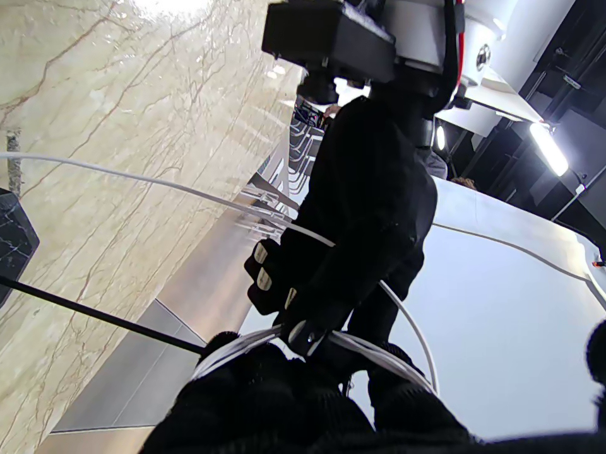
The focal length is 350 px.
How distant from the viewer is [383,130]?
0.533ft

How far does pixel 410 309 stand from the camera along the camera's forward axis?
2.629 feet

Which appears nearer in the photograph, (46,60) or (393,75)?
(393,75)

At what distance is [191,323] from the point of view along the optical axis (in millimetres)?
591

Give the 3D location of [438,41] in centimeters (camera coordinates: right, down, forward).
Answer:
(5.7, -7.8, 14.0)

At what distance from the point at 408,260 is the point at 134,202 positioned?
1.055 feet

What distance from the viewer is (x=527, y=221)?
1.273m

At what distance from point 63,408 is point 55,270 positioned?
201 mm

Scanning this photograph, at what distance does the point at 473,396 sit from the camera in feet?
2.192

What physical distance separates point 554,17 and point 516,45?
465mm

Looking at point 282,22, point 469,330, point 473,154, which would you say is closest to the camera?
point 282,22

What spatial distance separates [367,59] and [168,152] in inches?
13.54

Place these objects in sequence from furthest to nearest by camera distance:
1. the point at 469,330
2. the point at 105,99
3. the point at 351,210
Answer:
the point at 469,330 → the point at 105,99 → the point at 351,210

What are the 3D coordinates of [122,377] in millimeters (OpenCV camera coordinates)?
(-253, 213, 502)

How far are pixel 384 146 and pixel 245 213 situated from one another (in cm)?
75.4

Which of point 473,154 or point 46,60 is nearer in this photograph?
point 46,60

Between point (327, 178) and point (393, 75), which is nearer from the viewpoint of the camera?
point (393, 75)

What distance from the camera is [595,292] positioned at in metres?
1.048

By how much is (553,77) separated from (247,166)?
487.4 centimetres

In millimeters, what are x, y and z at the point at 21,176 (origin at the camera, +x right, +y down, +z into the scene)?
(-189, -34, 243)

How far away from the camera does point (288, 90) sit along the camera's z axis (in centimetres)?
85.7

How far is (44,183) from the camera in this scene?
0.863 ft

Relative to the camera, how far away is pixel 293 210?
99.7 centimetres
